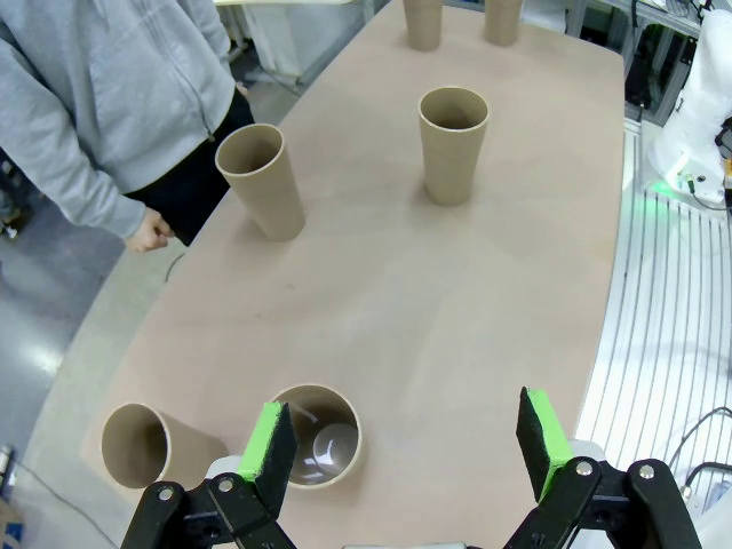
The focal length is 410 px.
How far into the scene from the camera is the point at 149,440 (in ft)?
1.28

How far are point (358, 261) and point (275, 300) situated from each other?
12.6 cm

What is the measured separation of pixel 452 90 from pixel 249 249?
36.1 cm

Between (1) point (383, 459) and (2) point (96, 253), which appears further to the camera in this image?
(2) point (96, 253)

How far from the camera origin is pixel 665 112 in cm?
164.9

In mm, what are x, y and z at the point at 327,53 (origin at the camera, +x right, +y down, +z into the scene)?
(-249, -1380, 2231)

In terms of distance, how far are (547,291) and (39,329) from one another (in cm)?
220.5

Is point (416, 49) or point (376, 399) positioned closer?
point (376, 399)

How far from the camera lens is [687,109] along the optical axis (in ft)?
1.98

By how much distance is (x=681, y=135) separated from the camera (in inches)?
25.79

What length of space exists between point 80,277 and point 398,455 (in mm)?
1948

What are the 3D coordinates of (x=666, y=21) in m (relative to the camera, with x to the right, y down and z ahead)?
(1.291, -1.137, 1.196)

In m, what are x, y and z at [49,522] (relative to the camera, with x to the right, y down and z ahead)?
(-1.400, 1.049, 1.194)

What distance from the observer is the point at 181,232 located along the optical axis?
817mm

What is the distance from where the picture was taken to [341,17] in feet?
7.19

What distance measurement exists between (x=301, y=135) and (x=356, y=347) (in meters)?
0.40

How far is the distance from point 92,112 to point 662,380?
104.3 centimetres

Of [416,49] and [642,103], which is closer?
[416,49]

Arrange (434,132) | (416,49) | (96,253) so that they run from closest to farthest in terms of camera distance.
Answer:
(434,132)
(416,49)
(96,253)

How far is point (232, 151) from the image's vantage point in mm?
490

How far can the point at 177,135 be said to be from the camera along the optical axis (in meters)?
0.64

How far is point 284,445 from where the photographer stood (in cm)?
12.5

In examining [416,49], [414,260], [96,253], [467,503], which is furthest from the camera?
[96,253]
